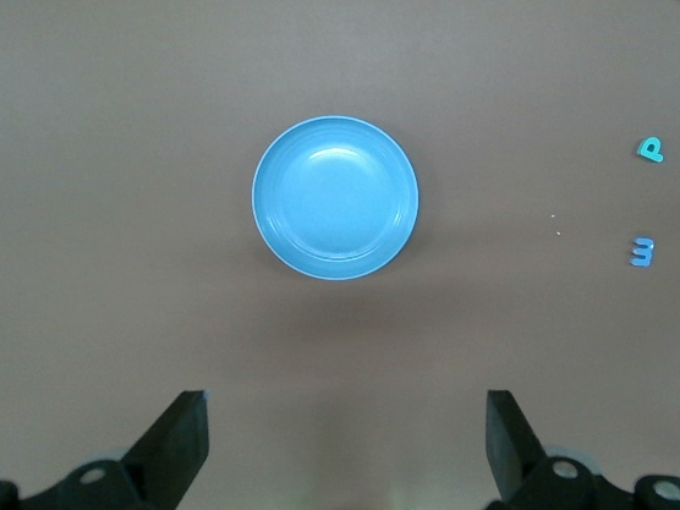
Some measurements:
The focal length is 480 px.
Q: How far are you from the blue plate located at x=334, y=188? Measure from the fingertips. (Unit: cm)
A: roughly 43 centimeters
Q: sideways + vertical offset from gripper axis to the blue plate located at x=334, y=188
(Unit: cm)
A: 4 centimeters to the left; 7 centimeters up
